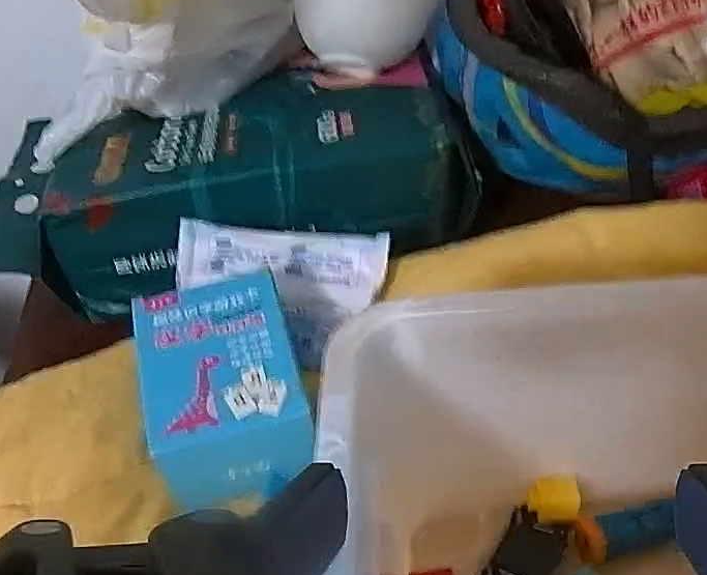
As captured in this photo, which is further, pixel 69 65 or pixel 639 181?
pixel 69 65

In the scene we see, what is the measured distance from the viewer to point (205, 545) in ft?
0.308

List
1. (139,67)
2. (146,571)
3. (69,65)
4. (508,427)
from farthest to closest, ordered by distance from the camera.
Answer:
(69,65) > (139,67) > (508,427) > (146,571)

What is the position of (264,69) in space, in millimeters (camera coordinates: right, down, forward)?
(-65, -149, 521)

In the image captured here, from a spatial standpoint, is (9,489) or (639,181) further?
(639,181)

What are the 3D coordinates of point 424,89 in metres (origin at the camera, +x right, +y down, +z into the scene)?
(0.044, -0.130, 0.495)

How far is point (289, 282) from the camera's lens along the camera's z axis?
44.7 centimetres

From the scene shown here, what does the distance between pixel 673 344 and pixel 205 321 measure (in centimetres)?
22.9

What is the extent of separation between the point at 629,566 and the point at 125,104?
1.375 feet

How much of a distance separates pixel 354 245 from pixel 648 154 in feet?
0.625

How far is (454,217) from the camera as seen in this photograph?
481 mm

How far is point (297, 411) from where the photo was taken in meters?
0.354

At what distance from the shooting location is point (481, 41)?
0.455 m

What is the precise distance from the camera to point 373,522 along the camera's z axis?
254 mm

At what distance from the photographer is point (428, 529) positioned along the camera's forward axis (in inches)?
13.86

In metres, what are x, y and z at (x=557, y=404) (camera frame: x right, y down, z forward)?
(0.086, 0.050, 0.317)

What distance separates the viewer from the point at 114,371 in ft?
1.420

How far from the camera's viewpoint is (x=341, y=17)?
0.470 m

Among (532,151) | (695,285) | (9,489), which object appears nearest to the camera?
(695,285)

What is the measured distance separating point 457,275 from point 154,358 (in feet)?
0.575

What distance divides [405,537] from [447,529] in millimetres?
33

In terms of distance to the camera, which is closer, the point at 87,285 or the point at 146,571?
the point at 146,571

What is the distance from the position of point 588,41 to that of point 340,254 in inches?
8.66
